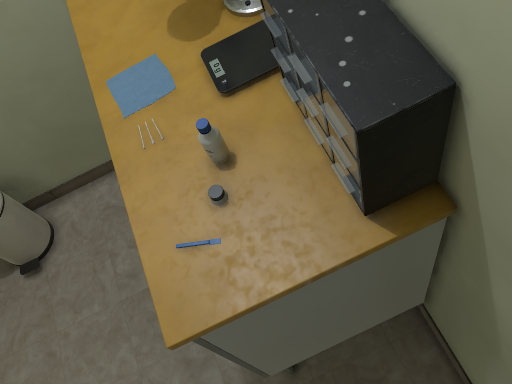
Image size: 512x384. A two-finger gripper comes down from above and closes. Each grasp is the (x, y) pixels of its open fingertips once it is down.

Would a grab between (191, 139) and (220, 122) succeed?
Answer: Yes

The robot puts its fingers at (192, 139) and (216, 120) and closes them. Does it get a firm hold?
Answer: Yes

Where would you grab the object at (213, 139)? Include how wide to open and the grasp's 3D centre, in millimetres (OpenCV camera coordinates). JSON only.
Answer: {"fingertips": [[197, 143], [220, 125]], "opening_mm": 61, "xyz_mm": [-99, -122, 992]}

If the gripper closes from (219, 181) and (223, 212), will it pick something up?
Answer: Yes

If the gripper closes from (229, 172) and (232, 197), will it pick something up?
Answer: No

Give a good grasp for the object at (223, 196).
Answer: [[208, 204], [230, 189]]

